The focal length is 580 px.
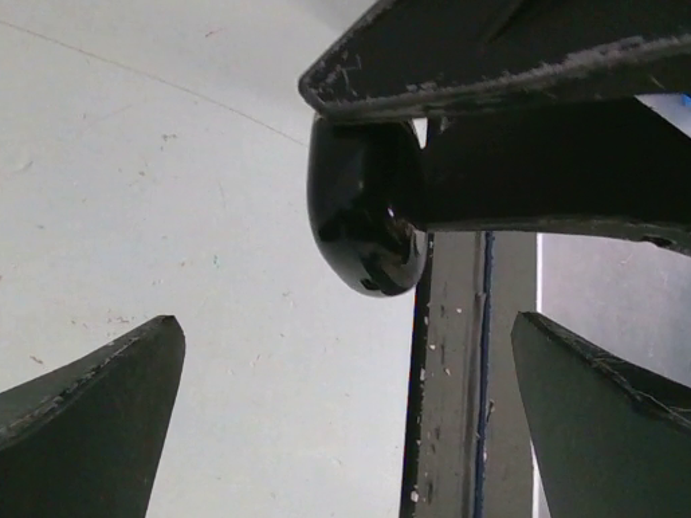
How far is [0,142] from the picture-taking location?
25.6 centimetres

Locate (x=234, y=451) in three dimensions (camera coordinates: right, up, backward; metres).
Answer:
(-0.057, -0.099, -0.297)

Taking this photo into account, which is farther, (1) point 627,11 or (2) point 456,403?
(2) point 456,403

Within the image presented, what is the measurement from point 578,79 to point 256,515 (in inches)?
10.73

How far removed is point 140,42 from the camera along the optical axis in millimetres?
303

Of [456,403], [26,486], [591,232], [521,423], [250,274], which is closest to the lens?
[26,486]

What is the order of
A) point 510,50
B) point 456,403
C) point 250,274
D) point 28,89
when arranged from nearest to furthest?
point 510,50
point 28,89
point 250,274
point 456,403

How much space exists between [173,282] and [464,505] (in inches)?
9.63

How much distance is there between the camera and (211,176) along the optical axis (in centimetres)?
31.6

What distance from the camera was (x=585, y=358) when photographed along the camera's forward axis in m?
0.11

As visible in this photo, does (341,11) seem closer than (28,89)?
No

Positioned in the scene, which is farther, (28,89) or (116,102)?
(116,102)

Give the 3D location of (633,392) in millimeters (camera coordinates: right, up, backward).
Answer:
(46, -21, -91)

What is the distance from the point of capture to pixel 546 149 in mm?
159

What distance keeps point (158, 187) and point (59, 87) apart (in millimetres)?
64

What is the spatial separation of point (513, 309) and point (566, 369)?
1.154 feet

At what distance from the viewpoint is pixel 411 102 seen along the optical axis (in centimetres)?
11.0

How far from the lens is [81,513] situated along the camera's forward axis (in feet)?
0.32

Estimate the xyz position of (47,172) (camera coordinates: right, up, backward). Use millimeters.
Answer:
(-137, 40, -265)

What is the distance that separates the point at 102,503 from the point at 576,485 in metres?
0.09

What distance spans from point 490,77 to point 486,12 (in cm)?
1.5

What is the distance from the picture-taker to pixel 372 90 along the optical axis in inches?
4.41

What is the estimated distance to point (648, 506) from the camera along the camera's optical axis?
0.257 ft
